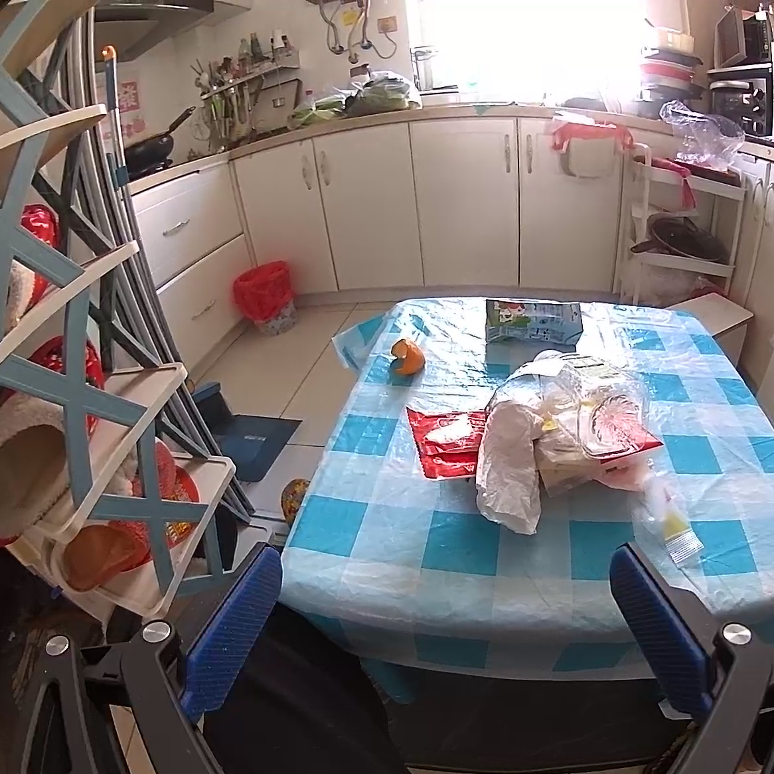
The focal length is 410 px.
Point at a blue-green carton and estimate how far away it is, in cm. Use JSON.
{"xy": [533, 320], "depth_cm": 48.7}
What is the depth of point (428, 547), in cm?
30.8
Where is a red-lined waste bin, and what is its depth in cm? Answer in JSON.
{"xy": [264, 295], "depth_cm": 139.1}
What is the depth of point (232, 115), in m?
1.328
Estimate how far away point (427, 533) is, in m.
0.317
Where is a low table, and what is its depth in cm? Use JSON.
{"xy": [765, 532], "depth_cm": 27.4}
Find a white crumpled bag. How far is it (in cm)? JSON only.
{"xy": [510, 464], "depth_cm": 31.3}
